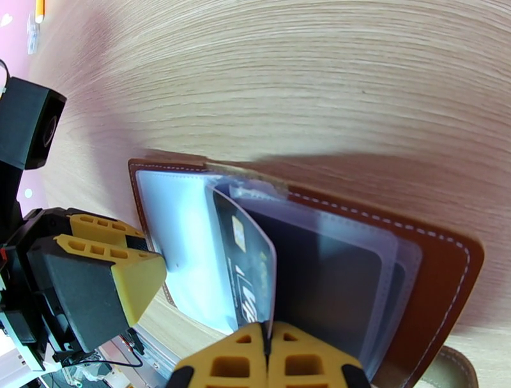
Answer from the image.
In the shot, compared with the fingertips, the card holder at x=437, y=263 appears higher.
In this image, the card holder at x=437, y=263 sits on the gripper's right.
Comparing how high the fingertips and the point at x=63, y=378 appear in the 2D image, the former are higher.
